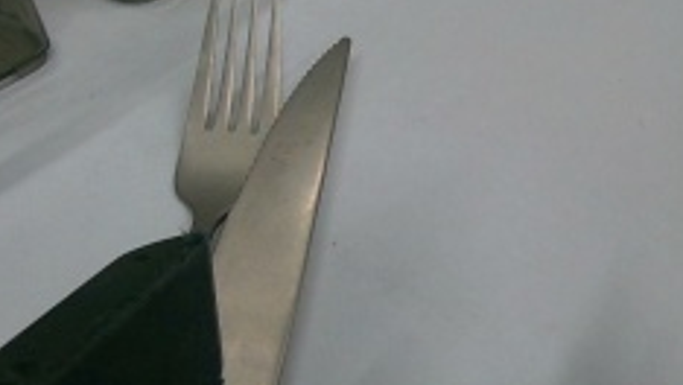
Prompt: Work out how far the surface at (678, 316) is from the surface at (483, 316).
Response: Around 50 mm.

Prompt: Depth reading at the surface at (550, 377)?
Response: The camera is 134 mm from the surface at (550, 377).

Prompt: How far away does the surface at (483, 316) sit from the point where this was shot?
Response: Around 145 mm.

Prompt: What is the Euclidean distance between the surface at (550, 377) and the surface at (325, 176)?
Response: It's about 77 mm.

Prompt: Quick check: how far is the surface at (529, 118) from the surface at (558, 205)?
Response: roughly 35 mm

